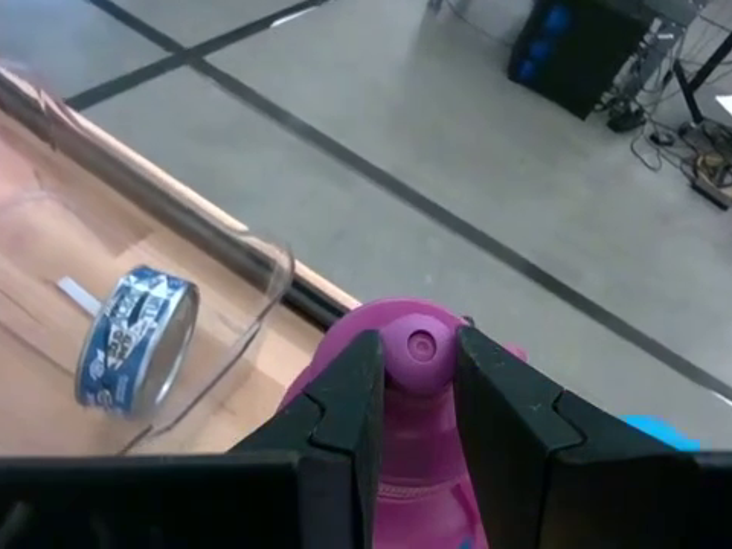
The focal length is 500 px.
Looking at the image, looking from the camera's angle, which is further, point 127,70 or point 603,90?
point 603,90

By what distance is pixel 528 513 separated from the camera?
65 millimetres

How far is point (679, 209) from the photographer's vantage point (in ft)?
7.051

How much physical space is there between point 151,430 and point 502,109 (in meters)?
2.285

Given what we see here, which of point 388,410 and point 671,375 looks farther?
point 671,375

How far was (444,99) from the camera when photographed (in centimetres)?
221.0

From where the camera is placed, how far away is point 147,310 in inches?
10.39

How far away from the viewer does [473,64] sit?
2460mm

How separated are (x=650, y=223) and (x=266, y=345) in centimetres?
212.3

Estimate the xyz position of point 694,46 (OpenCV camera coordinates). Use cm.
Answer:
(188.8, -130.8, 275.7)

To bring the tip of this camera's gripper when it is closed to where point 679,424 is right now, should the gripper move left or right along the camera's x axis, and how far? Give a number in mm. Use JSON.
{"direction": "right", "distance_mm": 933}

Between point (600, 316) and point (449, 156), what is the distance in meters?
0.830

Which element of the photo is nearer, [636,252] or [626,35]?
[636,252]

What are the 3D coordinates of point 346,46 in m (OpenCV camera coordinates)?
(-0.086, -1.050, 2.278)

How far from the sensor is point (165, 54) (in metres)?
1.916

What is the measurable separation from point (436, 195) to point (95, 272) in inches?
60.80

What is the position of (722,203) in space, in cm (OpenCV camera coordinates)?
(166.8, -33.2, 225.3)

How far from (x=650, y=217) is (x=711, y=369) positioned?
71.6cm

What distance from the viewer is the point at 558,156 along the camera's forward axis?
2.173 metres

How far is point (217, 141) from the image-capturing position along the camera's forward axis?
1.694 m

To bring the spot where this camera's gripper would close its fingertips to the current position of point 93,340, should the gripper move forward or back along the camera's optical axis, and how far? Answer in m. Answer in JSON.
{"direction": "forward", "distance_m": 0.145}

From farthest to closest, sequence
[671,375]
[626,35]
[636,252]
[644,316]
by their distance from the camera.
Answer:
[626,35]
[636,252]
[644,316]
[671,375]

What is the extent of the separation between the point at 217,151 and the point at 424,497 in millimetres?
1688

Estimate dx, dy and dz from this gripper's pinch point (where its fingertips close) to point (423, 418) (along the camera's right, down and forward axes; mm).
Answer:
(-1, 14, 1)

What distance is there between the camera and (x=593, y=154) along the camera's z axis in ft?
7.396

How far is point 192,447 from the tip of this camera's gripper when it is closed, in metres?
0.254

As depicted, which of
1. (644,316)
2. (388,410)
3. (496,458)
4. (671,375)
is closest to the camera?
(496,458)
